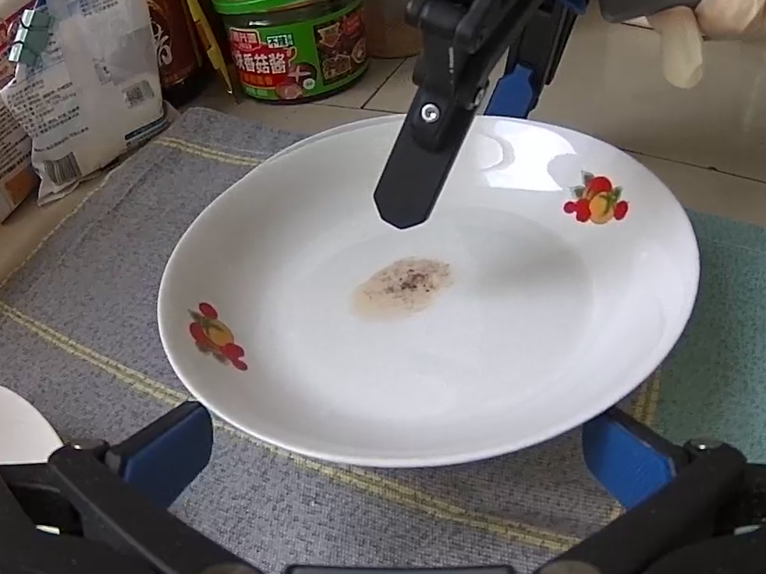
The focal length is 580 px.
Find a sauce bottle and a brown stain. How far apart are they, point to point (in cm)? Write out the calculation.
Sauce bottle: at (161, 12), depth ~ 34.7 cm
Brown stain: at (430, 292), depth ~ 19.2 cm
Difference across the image ~ 25.2 cm
Depth difference = 34.7 - 19.2 = 15.5 cm
Straight-line distance = sqrt(difference across the image**2 + depth difference**2) = sqrt(25.2**2 + 15.5**2) = 29.6 cm
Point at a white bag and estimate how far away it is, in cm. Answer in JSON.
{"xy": [86, 58], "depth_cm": 30.6}
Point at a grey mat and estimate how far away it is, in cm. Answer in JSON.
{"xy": [94, 277], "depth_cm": 27.1}
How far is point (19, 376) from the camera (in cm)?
22.8
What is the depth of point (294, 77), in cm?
36.2
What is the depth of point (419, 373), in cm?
16.9
